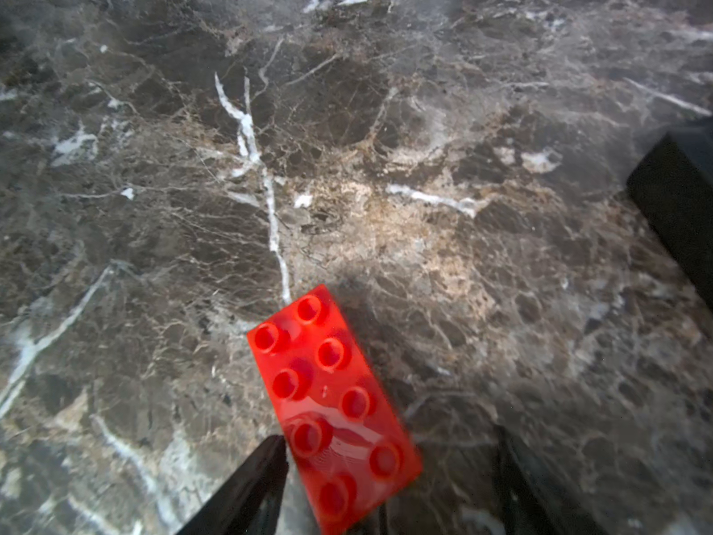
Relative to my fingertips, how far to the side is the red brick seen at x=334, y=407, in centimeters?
About 1.7cm to the left, I think.
